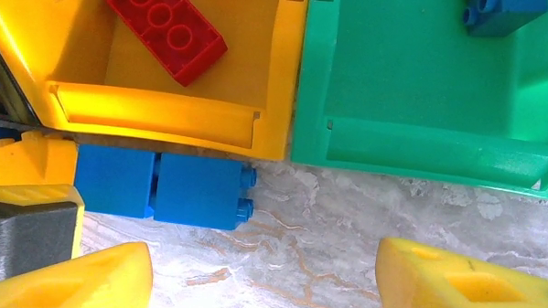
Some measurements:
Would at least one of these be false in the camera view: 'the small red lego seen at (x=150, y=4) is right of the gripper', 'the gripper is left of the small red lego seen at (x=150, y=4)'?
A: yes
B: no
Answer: A: yes
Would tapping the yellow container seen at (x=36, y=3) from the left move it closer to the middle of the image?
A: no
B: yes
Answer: B: yes
